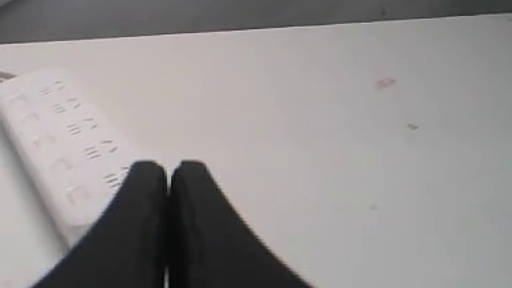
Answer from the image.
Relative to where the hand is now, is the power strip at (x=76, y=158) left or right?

Left

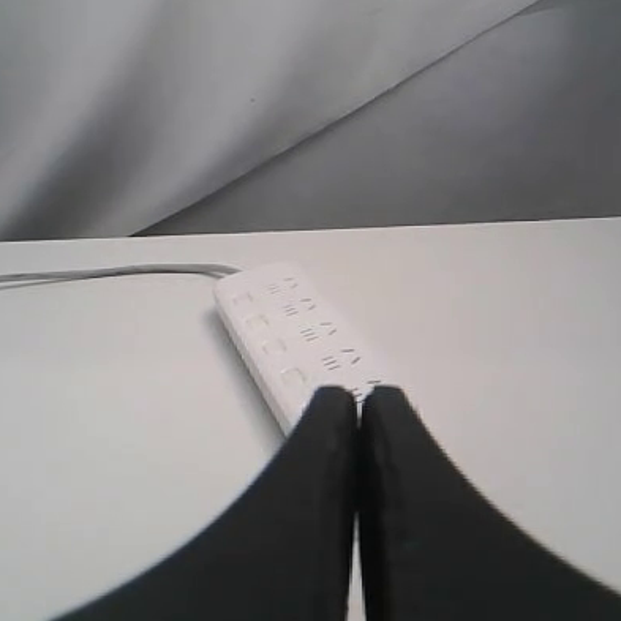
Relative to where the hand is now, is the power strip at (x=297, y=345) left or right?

Left

